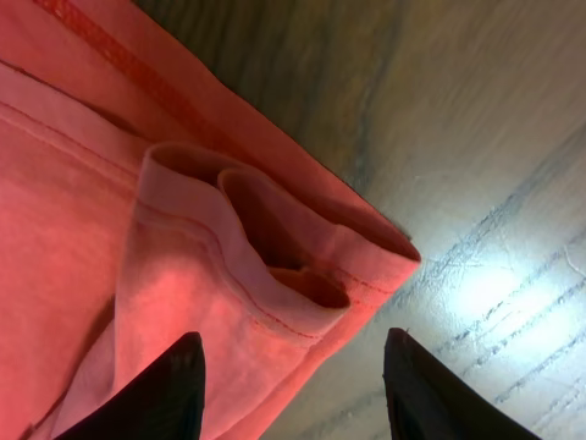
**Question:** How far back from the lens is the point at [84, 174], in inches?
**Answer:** 5.3 in.

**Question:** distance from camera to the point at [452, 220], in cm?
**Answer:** 12.3 cm.

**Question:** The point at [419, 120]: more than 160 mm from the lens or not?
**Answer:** No.

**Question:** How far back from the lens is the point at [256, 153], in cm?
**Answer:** 12.4 cm.

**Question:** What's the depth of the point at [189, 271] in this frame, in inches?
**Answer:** 4.9 in.

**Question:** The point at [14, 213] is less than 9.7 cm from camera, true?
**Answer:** No.

